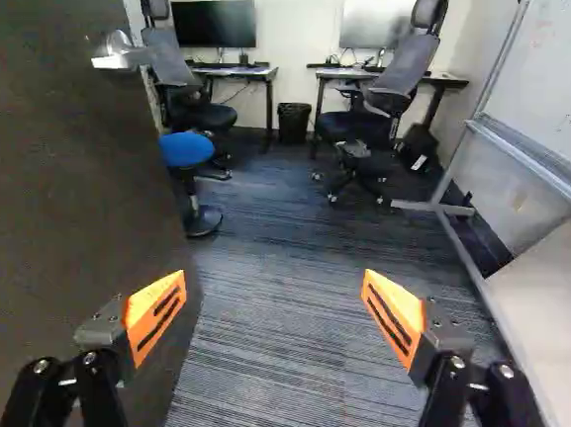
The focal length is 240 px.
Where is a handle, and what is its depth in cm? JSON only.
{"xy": [117, 55], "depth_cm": 43.6}
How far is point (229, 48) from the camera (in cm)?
247.3
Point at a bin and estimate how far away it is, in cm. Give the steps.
Location: (292, 124)
Edges: (294, 103), (294, 144)
Span in pixels = 144 - 103 = 41 px
Physical span: about 43.4 cm
Distance = focal length * physical span / span in pixels = 240 * 43.4 / 41 = 254.0 cm
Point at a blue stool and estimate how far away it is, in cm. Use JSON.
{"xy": [187, 150], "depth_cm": 116.5}
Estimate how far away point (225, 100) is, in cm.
282.5
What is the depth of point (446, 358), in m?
0.10
